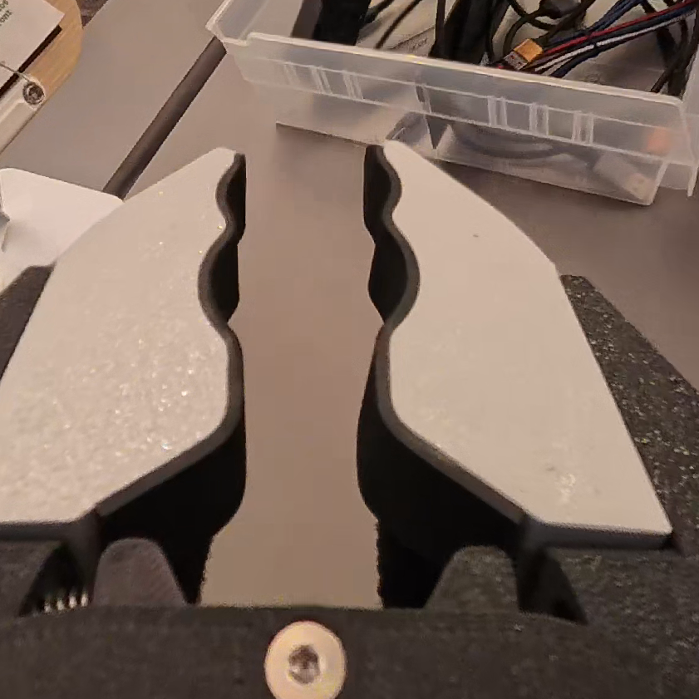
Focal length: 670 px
Please tell me the depth of the surface at (617, 376) as seen from the camera. (Unit: millimeters)
Answer: 83mm.
How far does the camera sit from the surface at (592, 346)? (Unit: millimeters)
Answer: 86mm.
The surface at (235, 196) and the surface at (597, 153): distance? (Unit: millimeters)
Answer: 301mm.
I wonder if the surface at (597, 153) is further away from the camera than the surface at (385, 41). Answer yes or no.
Answer: No.
Work out whether the surface at (39, 36) or the surface at (235, 196) is the more distant one.
Answer: The surface at (39, 36).
What depth does the camera see the surface at (421, 30) at? (Unit: millimeters)
Answer: 487mm.
What is the distance between the surface at (617, 376) and the surface at (39, 36), measured point to point? (Unit: millimeters)
Answer: 376mm.
